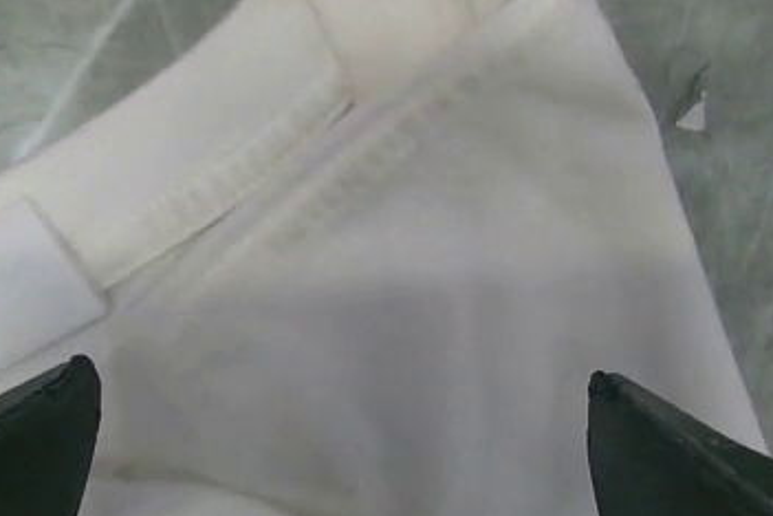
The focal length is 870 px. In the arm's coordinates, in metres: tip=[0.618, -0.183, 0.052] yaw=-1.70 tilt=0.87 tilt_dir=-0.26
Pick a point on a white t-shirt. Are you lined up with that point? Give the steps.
White t-shirt: pixel (349, 256)
Spot straight below the gripper: (323, 369)
Gap right in the image ≈ 0.005 m
Gap up in the image ≈ 0.023 m
Image right, in the arm's axes = (cos(yaw), sin(yaw)) = (cos(-1.70), sin(-1.70)) = (-0.129, -0.992)
Image up, in the arm's axes = (-sin(yaw), cos(yaw)) = (0.992, -0.129)
Move = gap right * image right + gap up * image up = 0.005 * (-0.129, -0.992) + 0.023 * (0.992, -0.129) = (0.022, -0.008) m
Target = tip + move = (0.618, -0.183) + (0.022, -0.008) = (0.640, -0.191) m
Distance to move = sqrt(0.022^2 + (-0.008)^2) = 0.023 m
Lined up (within 0.02 m)? 0.023 >= 0.02, so no
